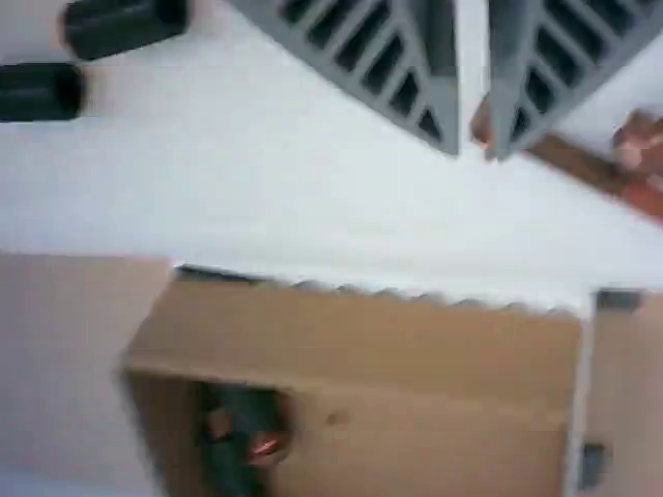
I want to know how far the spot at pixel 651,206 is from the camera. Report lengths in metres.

0.112 metres

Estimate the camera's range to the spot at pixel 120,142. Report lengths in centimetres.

16.0 centimetres

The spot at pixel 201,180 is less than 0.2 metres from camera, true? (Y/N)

Y

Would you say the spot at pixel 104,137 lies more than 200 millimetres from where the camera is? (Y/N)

N

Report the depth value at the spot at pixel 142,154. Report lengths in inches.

6.3 inches

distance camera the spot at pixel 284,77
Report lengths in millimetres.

126 millimetres

